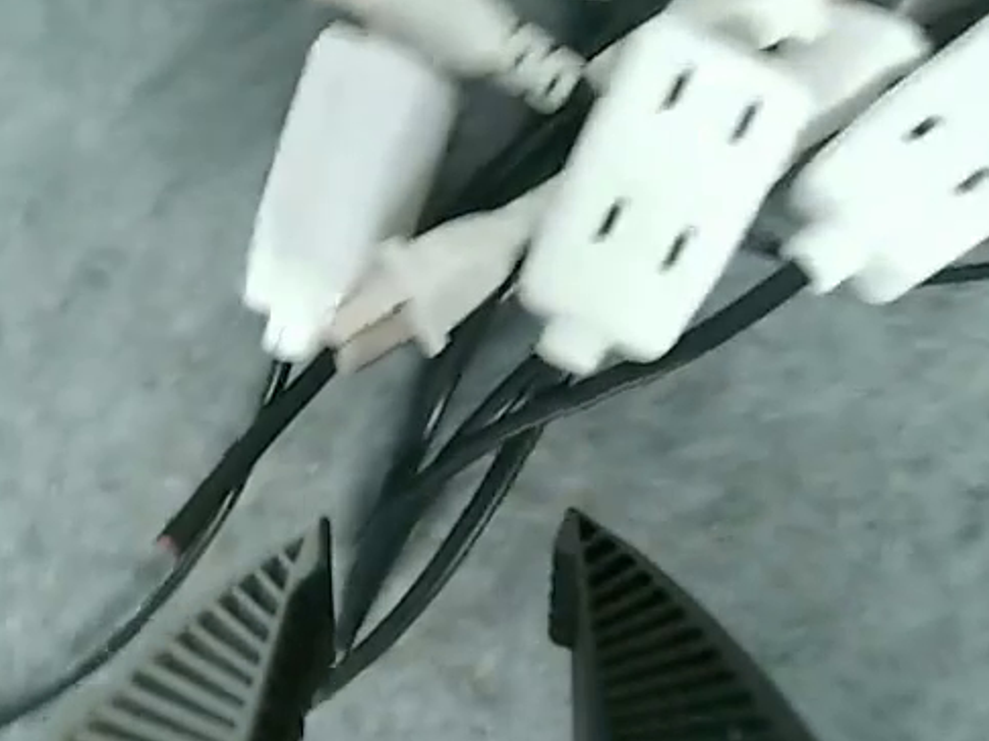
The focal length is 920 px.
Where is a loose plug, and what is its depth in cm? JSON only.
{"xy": [424, 288], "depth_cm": 16.7}
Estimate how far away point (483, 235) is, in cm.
17.0
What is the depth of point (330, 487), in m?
0.20
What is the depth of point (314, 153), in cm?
16.5
